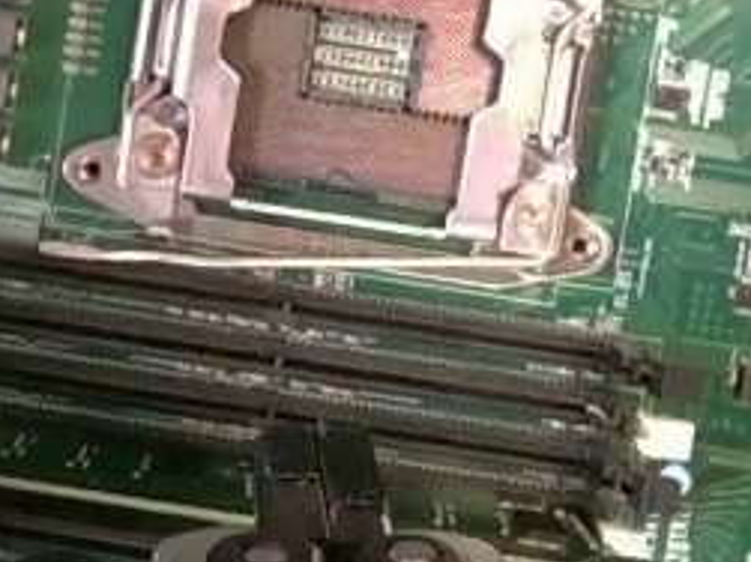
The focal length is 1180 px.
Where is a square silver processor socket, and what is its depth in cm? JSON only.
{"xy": [354, 58], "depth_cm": 21.8}
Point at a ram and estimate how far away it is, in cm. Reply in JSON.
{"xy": [112, 425], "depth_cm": 21.8}
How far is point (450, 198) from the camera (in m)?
0.216
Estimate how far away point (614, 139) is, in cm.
21.7
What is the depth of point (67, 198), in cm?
22.1
